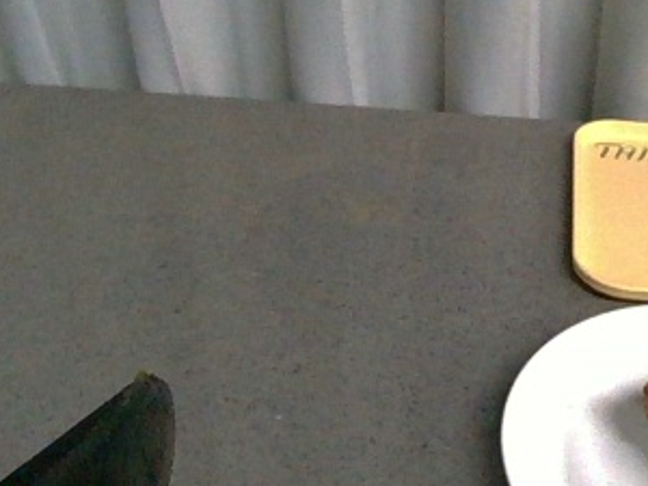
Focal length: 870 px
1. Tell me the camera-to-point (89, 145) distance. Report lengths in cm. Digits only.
72.3
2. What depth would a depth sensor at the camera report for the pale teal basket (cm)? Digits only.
Pale teal basket not visible
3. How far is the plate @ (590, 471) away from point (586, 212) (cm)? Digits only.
23.8
